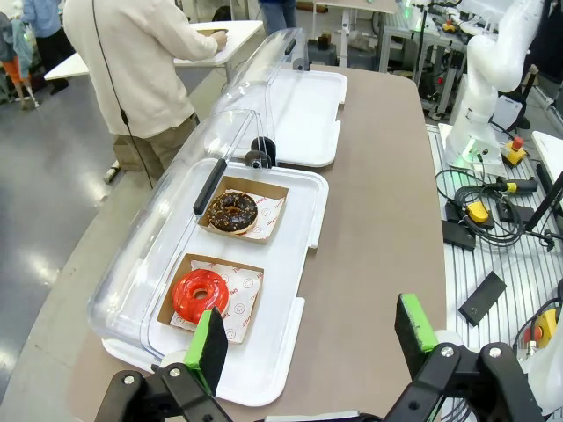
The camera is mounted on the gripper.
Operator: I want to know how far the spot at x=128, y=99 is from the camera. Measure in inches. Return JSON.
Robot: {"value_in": 33}
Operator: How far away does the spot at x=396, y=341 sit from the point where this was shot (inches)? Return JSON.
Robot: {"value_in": 18}
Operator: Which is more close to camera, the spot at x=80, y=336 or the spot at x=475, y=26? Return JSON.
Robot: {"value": "spot at x=80, y=336"}
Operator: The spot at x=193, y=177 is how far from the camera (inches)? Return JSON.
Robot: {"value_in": 16}
